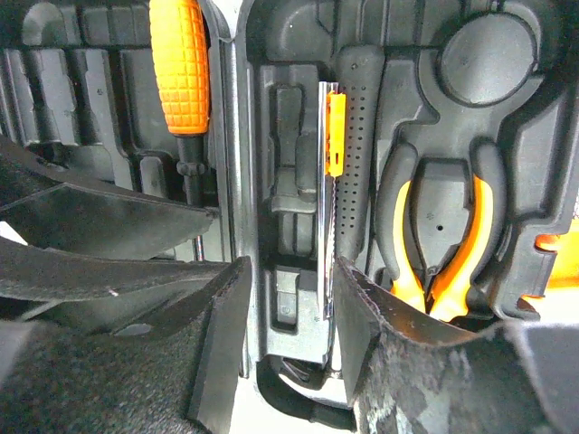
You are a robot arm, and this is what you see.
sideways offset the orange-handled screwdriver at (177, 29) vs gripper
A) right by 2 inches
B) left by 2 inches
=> B) left by 2 inches
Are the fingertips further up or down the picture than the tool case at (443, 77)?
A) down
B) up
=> A) down
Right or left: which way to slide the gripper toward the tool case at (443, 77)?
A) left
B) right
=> B) right
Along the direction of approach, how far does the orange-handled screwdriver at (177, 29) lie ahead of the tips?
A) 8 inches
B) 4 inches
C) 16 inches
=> B) 4 inches
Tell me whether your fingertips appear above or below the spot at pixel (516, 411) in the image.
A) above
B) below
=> A) above
